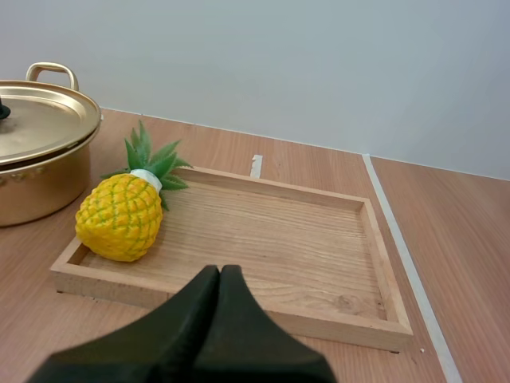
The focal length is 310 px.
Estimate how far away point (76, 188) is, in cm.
29.4
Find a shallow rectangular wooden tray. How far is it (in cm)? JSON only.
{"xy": [307, 246], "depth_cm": 29.1}
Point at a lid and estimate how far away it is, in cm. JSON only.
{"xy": [52, 116], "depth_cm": 28.6}
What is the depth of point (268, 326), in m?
0.070
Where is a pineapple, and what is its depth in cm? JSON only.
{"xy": [119, 219], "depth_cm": 21.1}
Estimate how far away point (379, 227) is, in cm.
34.5
